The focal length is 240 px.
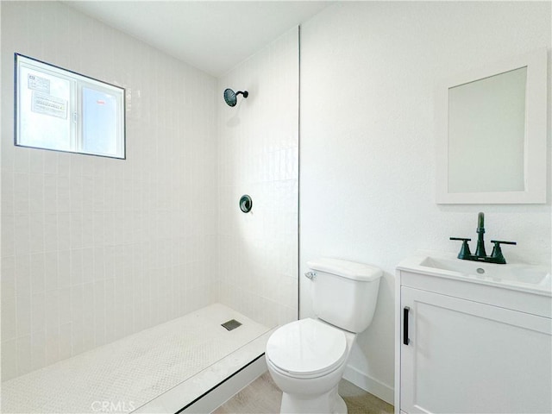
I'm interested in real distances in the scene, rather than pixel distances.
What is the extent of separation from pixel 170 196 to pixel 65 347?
4.14 ft

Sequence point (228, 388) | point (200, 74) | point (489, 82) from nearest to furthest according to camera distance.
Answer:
point (489, 82), point (228, 388), point (200, 74)

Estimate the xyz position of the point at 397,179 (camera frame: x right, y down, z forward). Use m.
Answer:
(0.68, -0.15, 1.31)

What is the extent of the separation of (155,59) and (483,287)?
261cm

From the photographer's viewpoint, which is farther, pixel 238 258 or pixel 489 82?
pixel 238 258

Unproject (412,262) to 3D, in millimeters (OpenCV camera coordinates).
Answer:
(621, 253, 1068)

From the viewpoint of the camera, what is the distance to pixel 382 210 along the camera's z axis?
1.37 metres

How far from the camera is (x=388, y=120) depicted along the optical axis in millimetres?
1340

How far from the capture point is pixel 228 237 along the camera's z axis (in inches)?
92.7

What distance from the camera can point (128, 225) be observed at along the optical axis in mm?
1873

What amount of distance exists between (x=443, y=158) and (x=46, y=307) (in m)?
2.51

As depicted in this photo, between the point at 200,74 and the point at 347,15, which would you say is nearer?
the point at 347,15

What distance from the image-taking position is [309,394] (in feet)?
3.36

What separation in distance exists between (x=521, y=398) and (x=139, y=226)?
7.55ft

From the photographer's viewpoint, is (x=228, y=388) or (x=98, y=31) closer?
(x=228, y=388)

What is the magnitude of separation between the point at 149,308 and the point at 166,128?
5.11 ft

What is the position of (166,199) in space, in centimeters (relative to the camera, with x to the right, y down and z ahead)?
(-97, -7, 209)

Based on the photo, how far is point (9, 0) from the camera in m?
1.38

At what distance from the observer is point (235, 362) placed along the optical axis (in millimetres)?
1545

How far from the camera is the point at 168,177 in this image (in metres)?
2.10

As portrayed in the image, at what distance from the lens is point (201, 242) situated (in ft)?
7.66

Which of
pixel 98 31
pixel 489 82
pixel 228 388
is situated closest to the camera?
pixel 489 82

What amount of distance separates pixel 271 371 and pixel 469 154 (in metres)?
1.36
